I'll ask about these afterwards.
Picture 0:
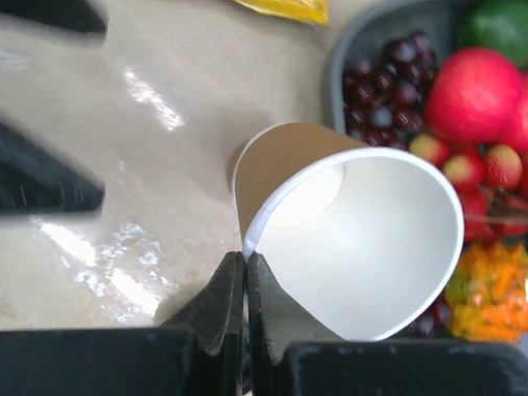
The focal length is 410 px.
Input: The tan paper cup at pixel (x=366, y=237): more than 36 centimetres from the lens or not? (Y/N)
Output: N
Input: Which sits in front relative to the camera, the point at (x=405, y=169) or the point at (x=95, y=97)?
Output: the point at (x=405, y=169)
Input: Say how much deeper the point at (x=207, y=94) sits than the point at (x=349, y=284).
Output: about 17.2 centimetres
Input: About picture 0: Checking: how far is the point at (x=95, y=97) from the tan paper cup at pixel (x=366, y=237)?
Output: about 25.4 centimetres
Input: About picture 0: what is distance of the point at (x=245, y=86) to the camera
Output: about 36.6 centimetres
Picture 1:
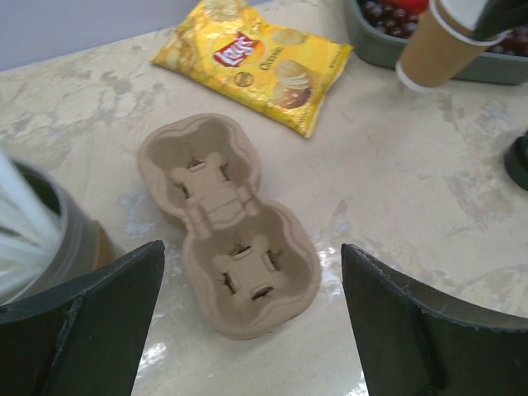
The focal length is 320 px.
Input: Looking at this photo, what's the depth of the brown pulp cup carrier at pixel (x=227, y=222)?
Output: about 28.0 centimetres
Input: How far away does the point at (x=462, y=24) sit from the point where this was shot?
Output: about 31.4 centimetres
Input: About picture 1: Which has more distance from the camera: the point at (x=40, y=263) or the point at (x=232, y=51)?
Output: the point at (x=232, y=51)
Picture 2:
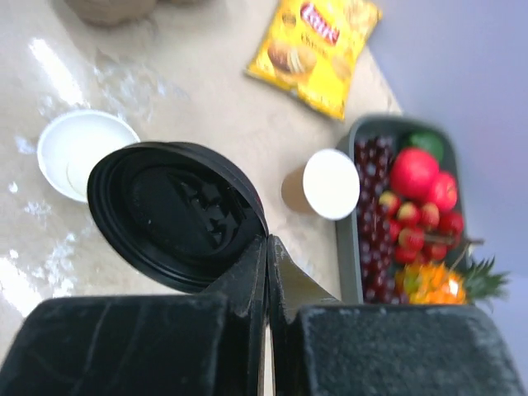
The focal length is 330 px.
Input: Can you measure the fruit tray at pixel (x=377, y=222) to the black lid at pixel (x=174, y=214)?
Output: about 42.8 centimetres
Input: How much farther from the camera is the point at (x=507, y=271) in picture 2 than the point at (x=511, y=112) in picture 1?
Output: 14.8 centimetres
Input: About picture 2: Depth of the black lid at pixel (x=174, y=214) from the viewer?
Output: about 16.0 centimetres
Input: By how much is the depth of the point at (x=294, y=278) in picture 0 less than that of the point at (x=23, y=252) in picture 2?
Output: 15.5 centimetres
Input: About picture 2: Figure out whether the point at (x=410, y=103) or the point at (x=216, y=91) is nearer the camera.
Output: the point at (x=216, y=91)
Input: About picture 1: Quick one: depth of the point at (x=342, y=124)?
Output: about 44.5 centimetres
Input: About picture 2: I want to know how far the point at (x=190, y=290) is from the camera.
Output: about 16.6 centimetres
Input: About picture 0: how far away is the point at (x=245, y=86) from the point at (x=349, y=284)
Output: about 23.4 centimetres
